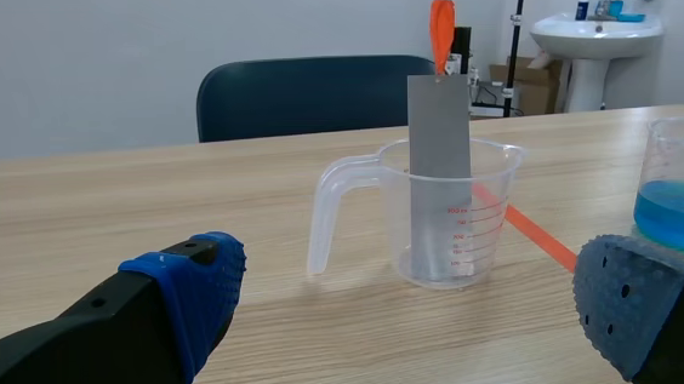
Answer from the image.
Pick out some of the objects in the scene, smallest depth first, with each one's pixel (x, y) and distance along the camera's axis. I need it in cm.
1. clear plastic measuring cup: [443, 233]; 29.4 cm
2. gray metal strip: [438, 105]; 34.3 cm
3. orange ribbon: [563, 256]; 37.1 cm
4. dark blue chair: [281, 97]; 79.5 cm
5. white pedestal sink: [591, 46]; 238.2 cm
6. cardboard box: [537, 90]; 261.9 cm

